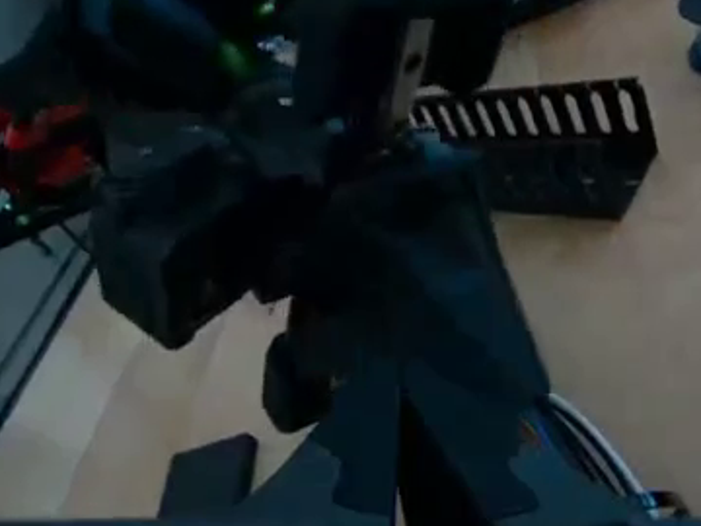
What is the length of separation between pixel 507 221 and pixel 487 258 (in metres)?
0.163

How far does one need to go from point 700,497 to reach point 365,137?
0.529 ft

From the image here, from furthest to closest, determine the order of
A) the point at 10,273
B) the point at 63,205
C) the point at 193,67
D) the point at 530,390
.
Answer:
the point at 10,273
the point at 63,205
the point at 193,67
the point at 530,390

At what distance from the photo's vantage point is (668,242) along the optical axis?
287 mm

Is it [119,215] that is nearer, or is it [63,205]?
[119,215]

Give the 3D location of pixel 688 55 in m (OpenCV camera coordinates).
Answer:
(0.194, -0.119, 0.368)

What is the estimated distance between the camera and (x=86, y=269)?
60.6 cm

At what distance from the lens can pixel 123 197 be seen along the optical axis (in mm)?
187

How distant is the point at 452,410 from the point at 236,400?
296 mm

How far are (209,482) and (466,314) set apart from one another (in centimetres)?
19.6

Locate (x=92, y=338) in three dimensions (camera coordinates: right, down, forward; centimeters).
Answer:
(-20.9, 6.1, 50.6)

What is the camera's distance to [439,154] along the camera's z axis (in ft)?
0.667

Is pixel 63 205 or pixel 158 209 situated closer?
pixel 158 209

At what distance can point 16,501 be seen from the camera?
1.322ft

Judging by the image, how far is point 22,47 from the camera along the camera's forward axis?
0.198 meters

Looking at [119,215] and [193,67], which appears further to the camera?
[193,67]

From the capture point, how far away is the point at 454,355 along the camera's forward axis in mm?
185

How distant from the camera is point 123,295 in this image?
0.207 meters

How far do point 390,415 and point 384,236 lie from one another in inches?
4.54

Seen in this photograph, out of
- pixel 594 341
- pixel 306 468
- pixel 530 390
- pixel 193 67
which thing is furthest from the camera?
pixel 594 341

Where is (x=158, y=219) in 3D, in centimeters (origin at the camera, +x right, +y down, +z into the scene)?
(-5.8, -1.3, 19.2)

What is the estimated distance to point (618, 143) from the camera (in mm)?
325
